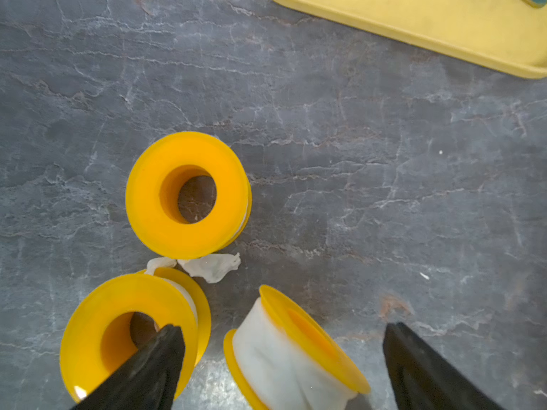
Trimming the picture from its right side, which would disappear sooner: the orange sealing tape spool seen at (188, 155) or the yellow-flanged spool seen at (98, 345)?
Options: the orange sealing tape spool | the yellow-flanged spool
the orange sealing tape spool
Would a person facing the camera need to reach to their right to get the yellow-flanged spool seen at (98, 345)?
Options: no | yes
yes
